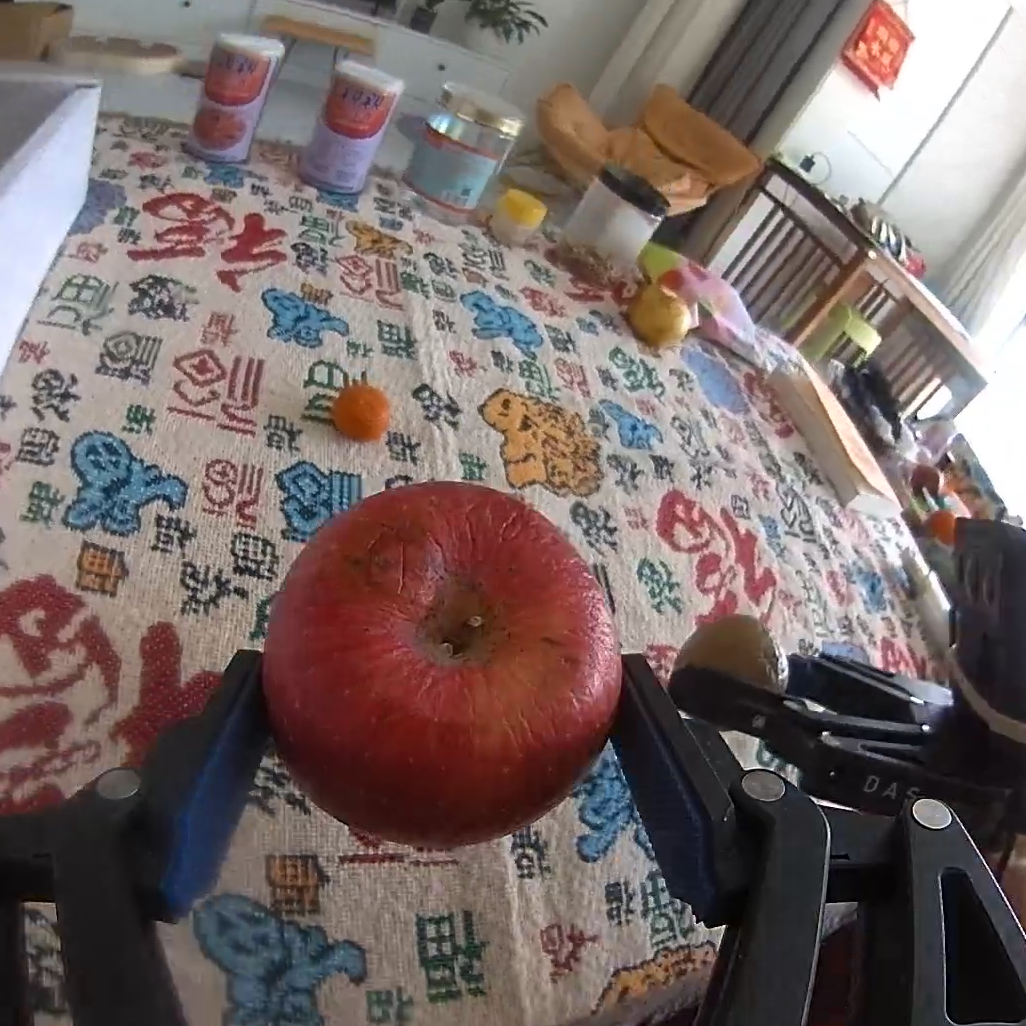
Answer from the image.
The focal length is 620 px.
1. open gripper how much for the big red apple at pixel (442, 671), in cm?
The big red apple at pixel (442, 671): about 6.0 centimeters.
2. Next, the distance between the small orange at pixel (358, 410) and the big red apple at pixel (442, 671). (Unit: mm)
Somewhere around 246 millimeters.
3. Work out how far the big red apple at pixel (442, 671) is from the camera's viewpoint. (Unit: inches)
Approximately 3.6 inches.
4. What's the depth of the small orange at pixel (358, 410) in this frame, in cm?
Depth: 32.2 centimeters.
